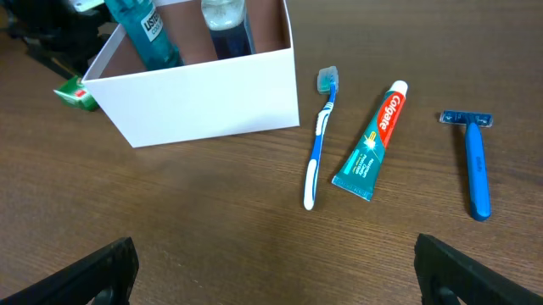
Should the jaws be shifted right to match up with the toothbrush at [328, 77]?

yes

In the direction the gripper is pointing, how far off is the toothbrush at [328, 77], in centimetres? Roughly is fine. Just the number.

26

